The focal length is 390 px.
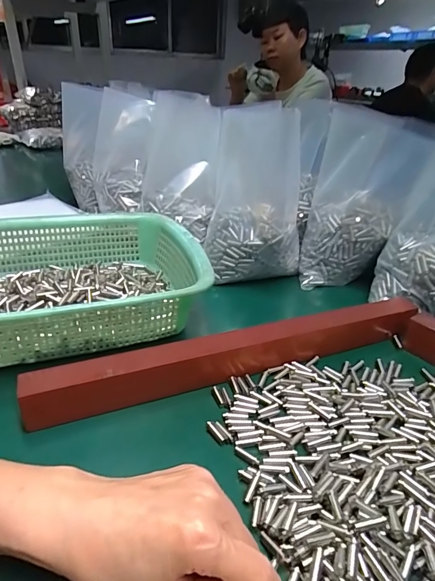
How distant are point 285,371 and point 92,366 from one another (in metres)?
0.178

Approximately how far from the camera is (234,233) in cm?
50.0

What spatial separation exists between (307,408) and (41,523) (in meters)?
0.214

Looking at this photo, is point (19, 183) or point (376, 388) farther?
point (19, 183)

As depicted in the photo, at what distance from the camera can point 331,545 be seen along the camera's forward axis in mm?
226

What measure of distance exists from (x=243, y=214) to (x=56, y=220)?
0.242m

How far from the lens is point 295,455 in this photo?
287 millimetres

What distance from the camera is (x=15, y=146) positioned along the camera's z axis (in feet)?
4.229

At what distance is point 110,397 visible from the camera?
0.311 metres

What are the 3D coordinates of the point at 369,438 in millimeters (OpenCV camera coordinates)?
(119, 116, 303)

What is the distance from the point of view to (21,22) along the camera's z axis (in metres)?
2.191

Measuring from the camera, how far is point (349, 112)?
505 mm

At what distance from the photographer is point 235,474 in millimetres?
276

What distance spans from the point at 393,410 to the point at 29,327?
0.317 m

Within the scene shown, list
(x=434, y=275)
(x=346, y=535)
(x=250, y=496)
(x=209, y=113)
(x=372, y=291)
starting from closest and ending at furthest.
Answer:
(x=346, y=535) < (x=250, y=496) < (x=434, y=275) < (x=372, y=291) < (x=209, y=113)

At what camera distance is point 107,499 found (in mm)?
198

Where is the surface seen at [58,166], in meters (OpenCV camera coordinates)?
(-0.555, -0.432, 1.346)

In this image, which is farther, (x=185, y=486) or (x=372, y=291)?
(x=372, y=291)

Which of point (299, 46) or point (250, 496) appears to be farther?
point (299, 46)

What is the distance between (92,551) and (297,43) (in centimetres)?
158.3

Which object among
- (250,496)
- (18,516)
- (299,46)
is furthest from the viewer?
(299,46)

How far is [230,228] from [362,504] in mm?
340

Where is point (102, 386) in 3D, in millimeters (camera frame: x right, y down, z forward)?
(-90, 75, 303)
